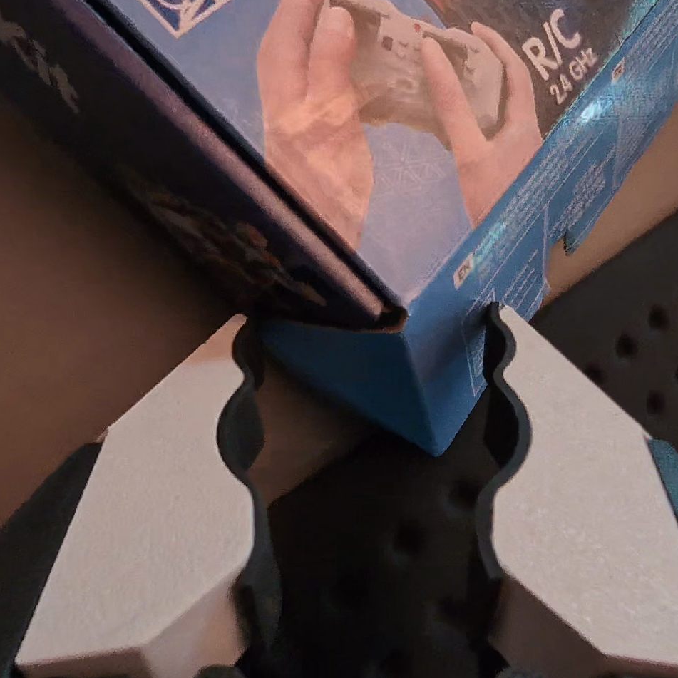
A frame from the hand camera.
(1) Where along the depth axis is the point at [305, 385], counting from the camera? Use cm. A rough figure will do. Digits only.
Solution: 17
(2) What distance separates the point at [161, 523] from the point at [305, 385]? Use cm. A rough figure will do. Digits only.
Solution: 9
(3) Quick one: the point at [656, 108] nearer the lens than the point at [42, 371]? Reply YES or NO.
Solution: NO
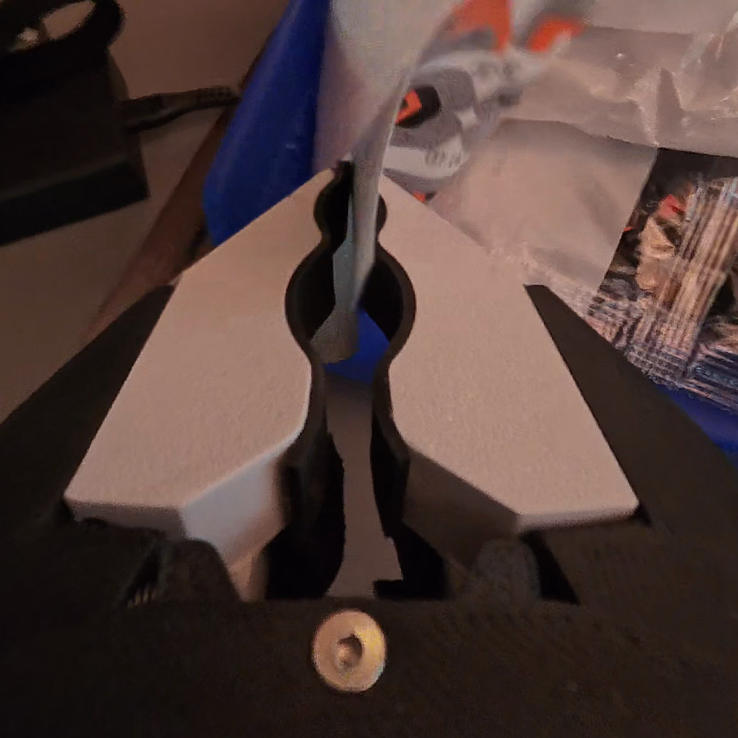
(4) Where along the depth axis is the point at [188, 326], counting from the camera? Use cm. A rough figure will do. Digits only.
Solution: 9
(5) What distance separates the point at [562, 116] from the point at [347, 668]? Use cm. A rough figure will do. Digits only.
Solution: 15
(6) Quick one: the point at [169, 512] nearer the lens than the point at [562, 116]? Reply YES or NO.
Solution: YES
